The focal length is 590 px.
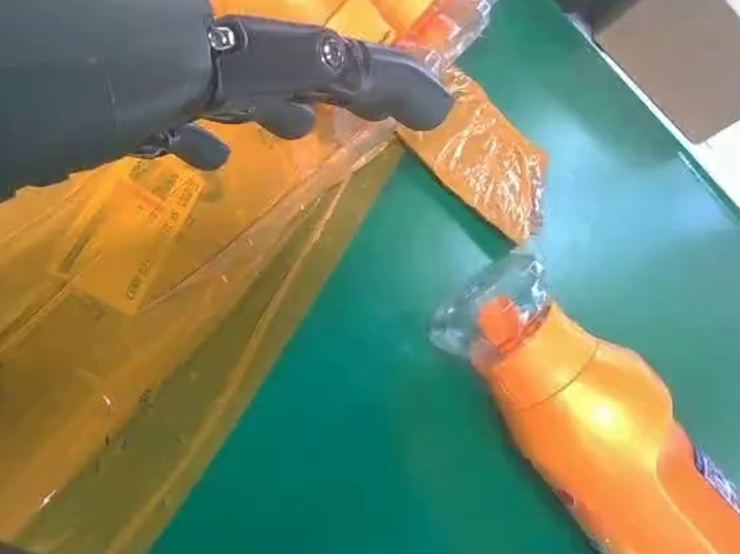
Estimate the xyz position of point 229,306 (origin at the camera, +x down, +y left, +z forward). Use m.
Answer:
(0.012, 0.057, 0.233)

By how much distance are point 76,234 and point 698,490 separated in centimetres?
27.7

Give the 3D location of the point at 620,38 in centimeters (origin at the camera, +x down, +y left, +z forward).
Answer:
(-28.2, -29.4, 71.1)

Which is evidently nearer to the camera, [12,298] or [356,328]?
[12,298]

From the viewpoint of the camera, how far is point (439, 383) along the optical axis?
295 mm

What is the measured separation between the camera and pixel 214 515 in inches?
7.62

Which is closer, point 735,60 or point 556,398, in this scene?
point 556,398

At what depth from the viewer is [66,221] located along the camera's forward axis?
0.201 meters

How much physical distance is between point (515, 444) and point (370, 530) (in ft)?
0.358

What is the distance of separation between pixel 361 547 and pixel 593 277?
11.79 inches

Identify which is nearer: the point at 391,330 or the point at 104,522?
the point at 104,522

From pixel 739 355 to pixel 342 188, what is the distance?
1.453ft

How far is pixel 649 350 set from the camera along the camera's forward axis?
452 mm

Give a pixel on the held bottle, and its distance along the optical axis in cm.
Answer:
(620, 451), 26.2 cm

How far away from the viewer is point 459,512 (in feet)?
0.866

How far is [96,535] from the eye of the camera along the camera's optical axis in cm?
16.8

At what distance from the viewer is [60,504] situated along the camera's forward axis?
0.541ft

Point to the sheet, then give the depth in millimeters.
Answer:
(143, 300), 208 millimeters

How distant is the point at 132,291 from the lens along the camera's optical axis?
8.14 inches
